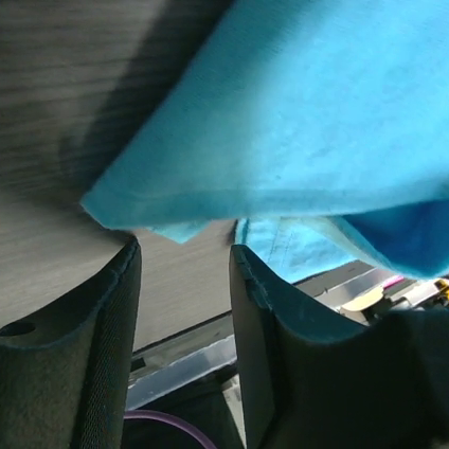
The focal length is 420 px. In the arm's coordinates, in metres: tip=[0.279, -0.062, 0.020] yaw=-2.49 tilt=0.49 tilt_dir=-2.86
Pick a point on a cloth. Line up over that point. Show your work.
Cloth: at (352, 109)
Spot straight below the gripper: (183, 240)
Gap right in the picture: about 0.031 m
Gap up in the picture: about 0.074 m
Picture right, in the arm's axes = (cos(yaw), sin(yaw)) = (cos(-2.49), sin(-2.49)) = (-0.795, -0.606)
Picture up, in the arm's axes = (-sin(yaw), cos(yaw)) = (0.606, -0.795)
Move = gap right * picture right + gap up * picture up = 0.031 * (-0.795, -0.606) + 0.074 * (0.606, -0.795) = (0.020, -0.078) m
New position = tip + move = (0.279, -0.062) + (0.020, -0.078) = (0.299, -0.140) m
Length of the move = sqrt(0.020^2 + (-0.078)^2) = 0.081 m
Already lined up (within 0.02 m)? 0.081 >= 0.02, so no
